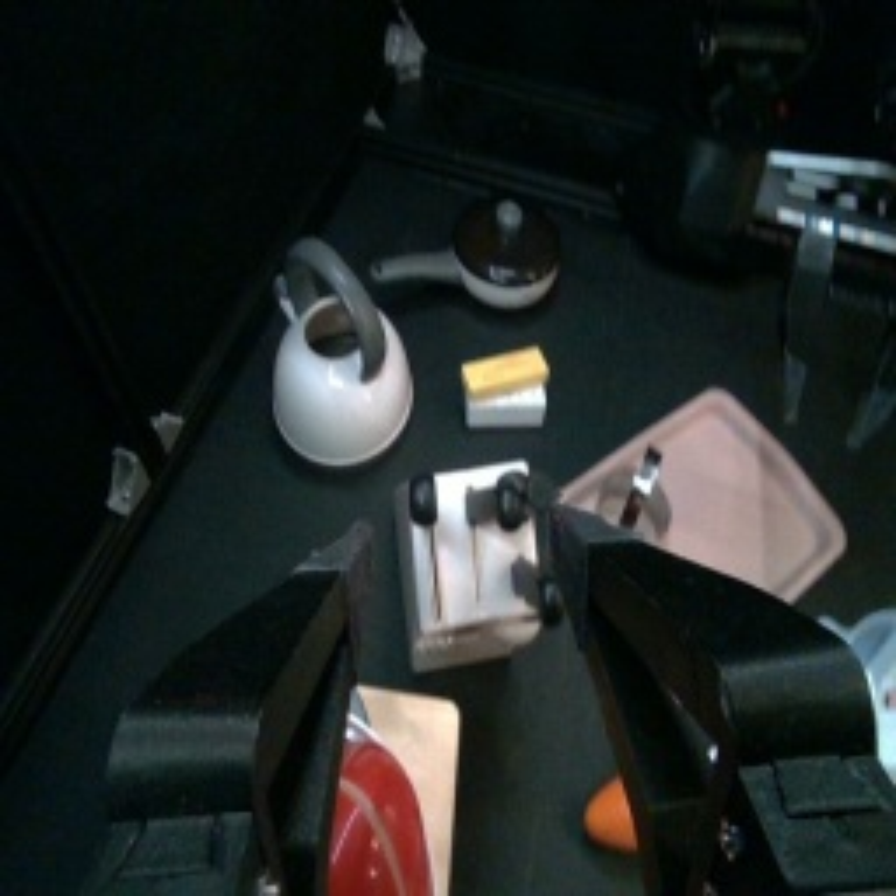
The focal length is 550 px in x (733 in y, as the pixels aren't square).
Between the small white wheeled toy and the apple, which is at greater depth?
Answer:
the small white wheeled toy
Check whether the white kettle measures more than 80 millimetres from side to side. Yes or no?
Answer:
yes
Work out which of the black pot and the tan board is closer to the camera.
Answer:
the tan board
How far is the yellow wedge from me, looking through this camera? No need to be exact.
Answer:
478 millimetres
